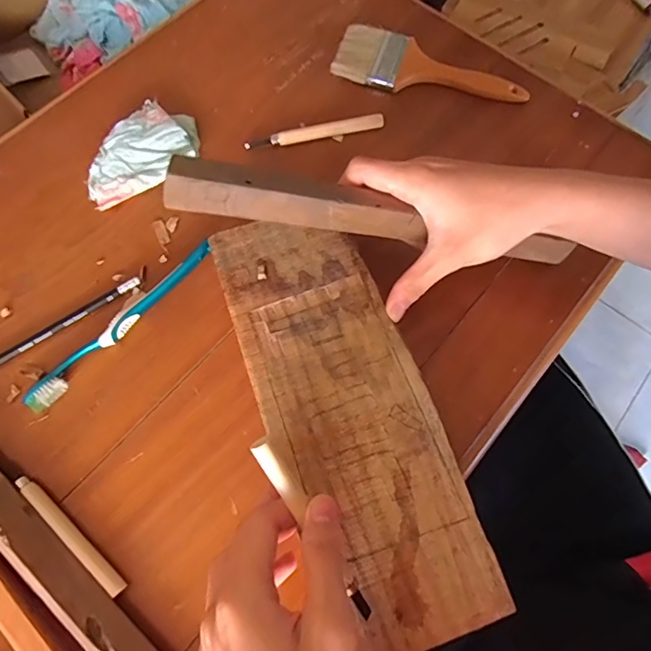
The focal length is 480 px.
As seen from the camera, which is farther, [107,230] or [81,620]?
[107,230]

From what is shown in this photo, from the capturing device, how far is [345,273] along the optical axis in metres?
0.37

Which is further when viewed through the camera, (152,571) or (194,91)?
(194,91)

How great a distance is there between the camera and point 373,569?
0.30 metres

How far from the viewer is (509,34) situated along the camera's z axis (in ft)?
2.82

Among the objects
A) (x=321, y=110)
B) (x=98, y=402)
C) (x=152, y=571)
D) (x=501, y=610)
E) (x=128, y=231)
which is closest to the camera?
(x=501, y=610)

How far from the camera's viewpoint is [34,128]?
0.45 meters

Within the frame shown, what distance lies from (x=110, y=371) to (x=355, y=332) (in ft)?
0.63

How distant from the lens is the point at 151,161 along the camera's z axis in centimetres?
42.9

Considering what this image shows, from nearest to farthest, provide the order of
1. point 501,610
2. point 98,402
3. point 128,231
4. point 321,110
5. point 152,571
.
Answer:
point 501,610 < point 152,571 < point 98,402 < point 128,231 < point 321,110

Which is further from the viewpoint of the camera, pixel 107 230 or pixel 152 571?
pixel 107 230

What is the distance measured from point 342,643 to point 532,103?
1.595 ft

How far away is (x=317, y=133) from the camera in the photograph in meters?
0.45

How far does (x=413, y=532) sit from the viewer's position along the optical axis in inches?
11.99

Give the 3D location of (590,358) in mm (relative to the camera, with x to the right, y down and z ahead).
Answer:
(599, 74, 1090)

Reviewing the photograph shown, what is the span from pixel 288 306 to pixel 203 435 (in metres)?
0.12

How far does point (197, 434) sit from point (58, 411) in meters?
0.10

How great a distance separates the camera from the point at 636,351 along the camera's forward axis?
1.11m

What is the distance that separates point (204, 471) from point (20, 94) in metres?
0.59

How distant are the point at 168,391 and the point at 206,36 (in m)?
0.37

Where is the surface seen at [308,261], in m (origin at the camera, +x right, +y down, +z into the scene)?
(-0.013, -0.049, 0.368)

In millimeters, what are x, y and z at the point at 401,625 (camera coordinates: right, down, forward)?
(45, 179, 287)

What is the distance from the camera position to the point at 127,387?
1.228ft
